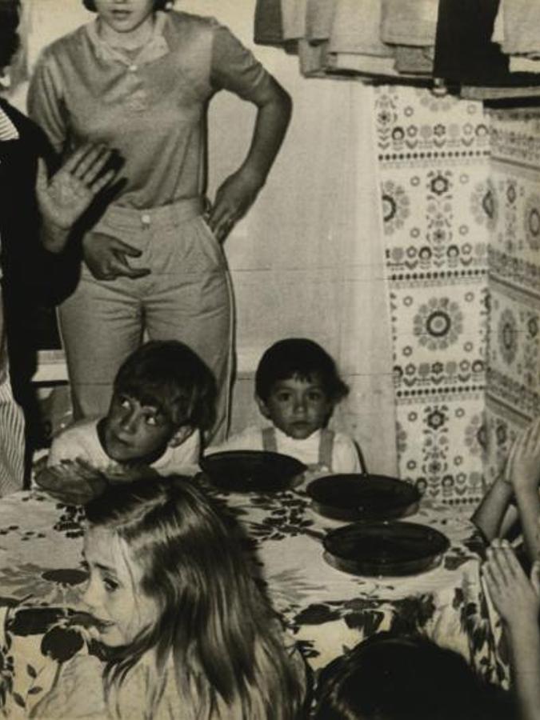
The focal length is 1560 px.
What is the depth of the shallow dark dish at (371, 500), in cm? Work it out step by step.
Edges: (307, 496), (422, 493)
True size ≈ 22.4 cm
Size in the image = sqrt((422 - 307)^2 + (496 - 493)^2) = 115 px
Depth = focal length * true size / size in the image = 1560 * 22.4 / 115 = 303.9 cm
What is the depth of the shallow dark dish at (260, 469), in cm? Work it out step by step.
Edges: (201, 470), (306, 470)
True size ≈ 21.5 cm
Size in the image = 306 - 201 = 105 px
Depth = focal length * true size / size in the image = 1560 * 21.5 / 105 = 319.4 cm
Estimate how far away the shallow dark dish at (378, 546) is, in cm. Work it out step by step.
Edges: (323, 549), (448, 549)
True size ≈ 22.5 cm
Size in the image = 448 - 323 = 125 px
Depth = focal length * true size / size in the image = 1560 * 22.5 / 125 = 280.8 cm
